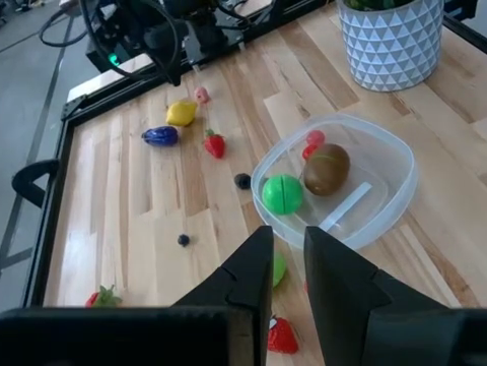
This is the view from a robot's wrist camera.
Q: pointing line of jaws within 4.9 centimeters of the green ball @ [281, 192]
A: no
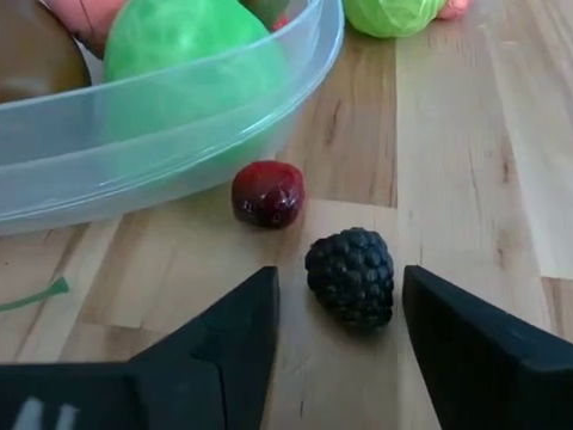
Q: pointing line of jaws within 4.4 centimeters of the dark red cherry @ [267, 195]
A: yes
